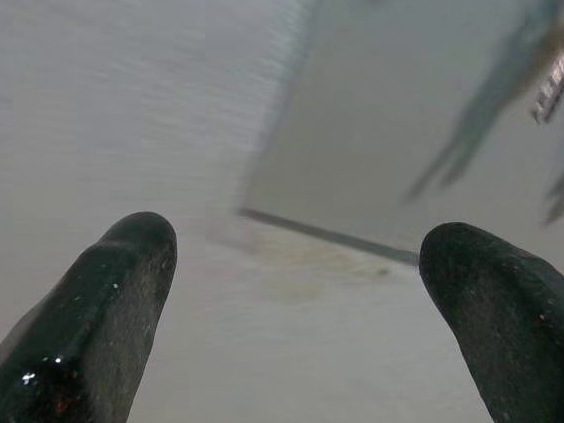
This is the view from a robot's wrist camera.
Comparing point (448, 192) and point (485, 253), the more distant object is point (448, 192).
From where the picture was taken, point (467, 74) is about 195 mm away.
Between point (336, 105) and point (496, 339), the greater distance from the camera belongs to point (336, 105).
Between point (339, 211) and point (336, 105), the distance is 59 mm.
Measured from the camera, point (258, 323) is 258 mm away.
Point (339, 211) lies at roughly 225 mm from the camera.
The distance from point (496, 339) to point (485, 253) is 16 mm.
